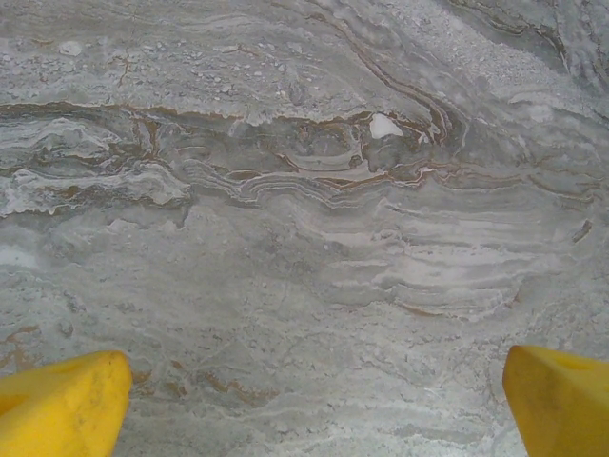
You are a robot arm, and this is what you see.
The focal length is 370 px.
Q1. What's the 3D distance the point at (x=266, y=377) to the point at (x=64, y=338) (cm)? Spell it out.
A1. Nine centimetres.

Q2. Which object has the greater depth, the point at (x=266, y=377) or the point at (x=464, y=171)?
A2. The point at (x=464, y=171).

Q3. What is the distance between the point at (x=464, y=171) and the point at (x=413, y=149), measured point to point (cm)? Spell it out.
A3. Four centimetres.

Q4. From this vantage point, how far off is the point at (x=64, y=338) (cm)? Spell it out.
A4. Fifteen centimetres.

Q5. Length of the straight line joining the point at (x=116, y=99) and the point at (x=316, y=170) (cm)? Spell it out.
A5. Eleven centimetres.

